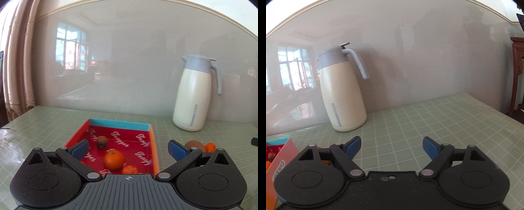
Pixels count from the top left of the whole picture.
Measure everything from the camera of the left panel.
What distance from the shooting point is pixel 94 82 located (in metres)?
0.50

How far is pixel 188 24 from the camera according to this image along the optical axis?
36.2cm

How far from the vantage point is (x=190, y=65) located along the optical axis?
337 mm

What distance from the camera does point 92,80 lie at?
501 millimetres

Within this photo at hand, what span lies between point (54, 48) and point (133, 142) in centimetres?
57.8

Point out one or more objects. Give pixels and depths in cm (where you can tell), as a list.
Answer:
- bench [48, 122]: 37.4 cm
- glossy wall panel [129, 64]: 46.1 cm
- lace-edged curtain [17, 64]
- cream thermos jug [193, 97]: 34.7 cm

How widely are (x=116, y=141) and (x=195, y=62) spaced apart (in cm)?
34.4

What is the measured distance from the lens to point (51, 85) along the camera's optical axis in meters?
0.53

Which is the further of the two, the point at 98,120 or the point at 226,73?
the point at 226,73

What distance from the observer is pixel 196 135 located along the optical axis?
35.8cm

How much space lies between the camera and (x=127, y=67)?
466mm

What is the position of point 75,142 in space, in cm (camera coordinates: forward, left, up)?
(23.6, 11.4, -6.6)

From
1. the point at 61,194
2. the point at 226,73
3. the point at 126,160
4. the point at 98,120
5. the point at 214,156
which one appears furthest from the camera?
the point at 226,73

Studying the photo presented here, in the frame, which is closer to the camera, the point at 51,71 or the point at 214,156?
the point at 214,156

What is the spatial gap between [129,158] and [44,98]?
602mm

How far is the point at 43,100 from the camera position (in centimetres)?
56.7

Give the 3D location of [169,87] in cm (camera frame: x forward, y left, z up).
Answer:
(47.2, -16.4, 10.1)

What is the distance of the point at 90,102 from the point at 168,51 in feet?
1.34
